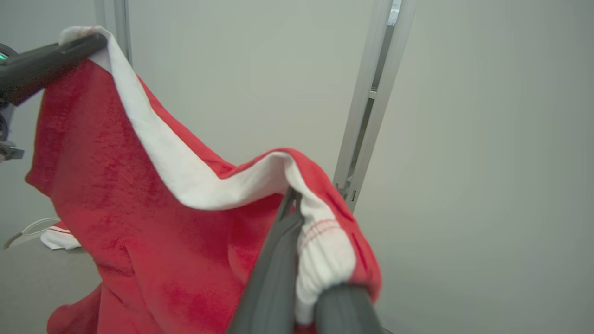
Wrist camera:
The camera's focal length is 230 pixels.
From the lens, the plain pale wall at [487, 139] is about 461mm away.
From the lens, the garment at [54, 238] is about 448mm away.
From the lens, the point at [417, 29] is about 470mm away.
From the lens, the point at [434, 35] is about 458mm away.
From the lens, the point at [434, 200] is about 541mm away.
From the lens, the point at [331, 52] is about 567mm away.
